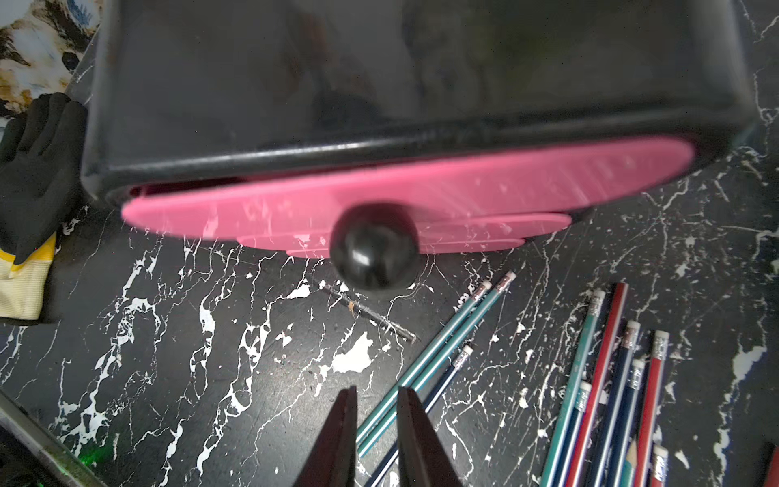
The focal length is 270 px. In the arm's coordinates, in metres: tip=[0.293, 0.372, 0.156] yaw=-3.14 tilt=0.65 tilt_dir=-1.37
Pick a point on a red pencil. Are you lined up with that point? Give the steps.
Red pencil: at (620, 293)
Going straight down, the gripper lands at: (405, 341)
Gap right in the image ≈ 0.165 m
Gap up in the image ≈ 0.039 m
Image right, in the arm's axes = (cos(yaw), sin(yaw)) = (cos(-3.14), sin(-3.14)) = (-1.000, -0.002)
Image up, in the arm's axes = (-sin(yaw), cos(yaw)) = (0.002, -1.000)
Move = gap right * image right + gap up * image up = 0.165 * (-1.000, -0.002) + 0.039 * (0.002, -1.000) = (-0.165, -0.039) m
Goal = tip + move = (0.293, 0.372) + (-0.165, -0.039) = (0.128, 0.333) m
Length of the move = sqrt((-0.165)^2 + (-0.039)^2) = 0.170 m
Lined up (within 0.02 m)? 0.170 >= 0.02, so no
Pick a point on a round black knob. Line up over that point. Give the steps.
Round black knob: at (374, 247)
Going straight down, the gripper lands at: (405, 341)
Gap right in the image ≈ 0.001 m
Gap up in the image ≈ 0.048 m
Image right, in the arm's axes = (cos(yaw), sin(yaw)) = (cos(-3.14), sin(-3.14)) = (-1.000, -0.002)
Image up, in the arm's axes = (-sin(yaw), cos(yaw)) = (0.002, -1.000)
Move = gap right * image right + gap up * image up = 0.001 * (-1.000, -0.002) + 0.048 * (0.002, -1.000) = (-0.001, -0.048) m
Goal = tip + move = (0.293, 0.372) + (-0.001, -0.048) = (0.292, 0.324) m
Length of the move = sqrt((-0.001)^2 + (-0.048)^2) = 0.048 m
Already lined up (within 0.02 m)? 0.048 >= 0.02, so no
